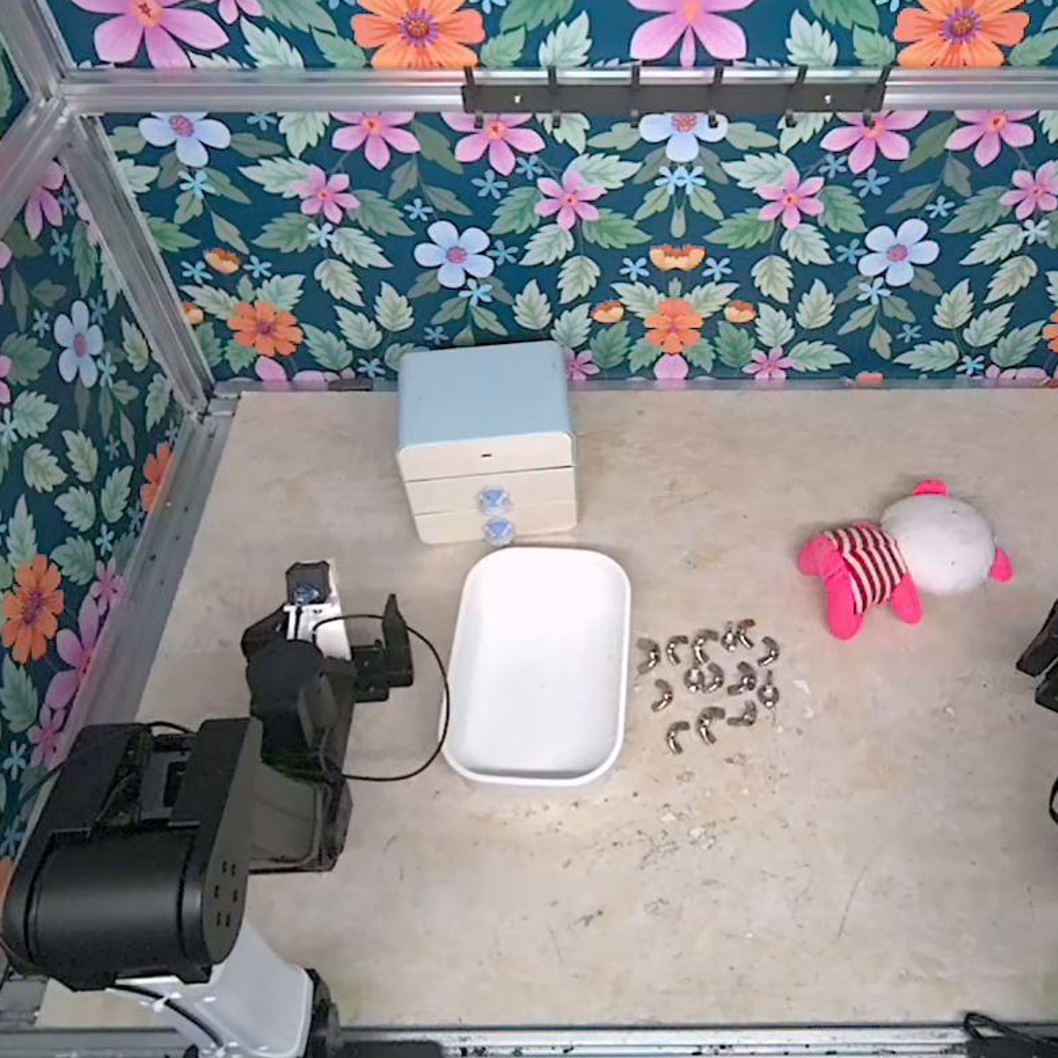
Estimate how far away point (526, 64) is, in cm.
94.4
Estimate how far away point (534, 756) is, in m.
0.911
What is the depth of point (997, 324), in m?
1.203
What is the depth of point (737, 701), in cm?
95.8
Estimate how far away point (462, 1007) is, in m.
0.800
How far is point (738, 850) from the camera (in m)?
0.876
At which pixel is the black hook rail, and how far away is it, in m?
(553, 96), 0.955 m
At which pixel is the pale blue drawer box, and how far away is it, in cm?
(485, 443), 99.1 cm
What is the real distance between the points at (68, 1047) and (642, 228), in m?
0.915
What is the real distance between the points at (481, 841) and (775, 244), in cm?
69.7
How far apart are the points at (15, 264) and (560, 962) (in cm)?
79.5
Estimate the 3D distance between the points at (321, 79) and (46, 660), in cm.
62.8
